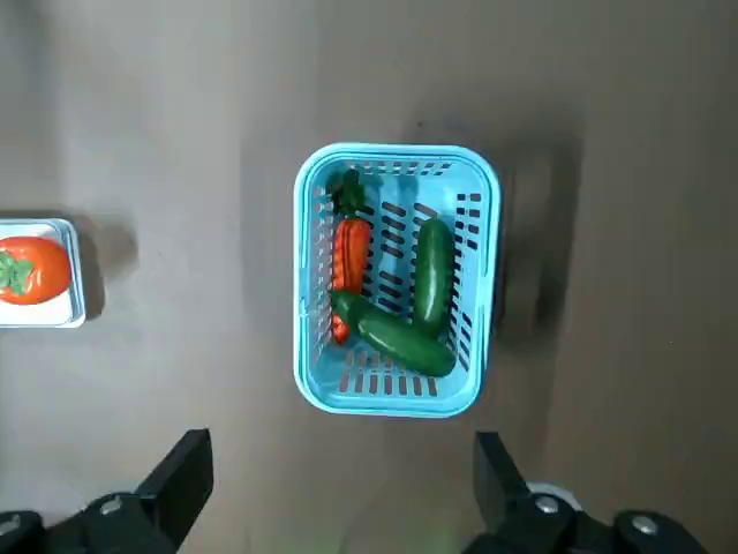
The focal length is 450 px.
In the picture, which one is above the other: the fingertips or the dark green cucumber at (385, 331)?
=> In the picture, the dark green cucumber at (385, 331) is above the fingertips.
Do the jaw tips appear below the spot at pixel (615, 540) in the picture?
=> No.
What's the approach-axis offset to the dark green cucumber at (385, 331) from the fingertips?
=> Ignoring sideways offset, the dark green cucumber at (385, 331) is ahead of the fingertips along the gripper's pointing direction by 367 mm.
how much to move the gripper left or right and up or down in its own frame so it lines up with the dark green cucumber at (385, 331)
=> The in-plane displacement from the gripper axis to the dark green cucumber at (385, 331) amounts to 25 mm to the right and 50 mm down.
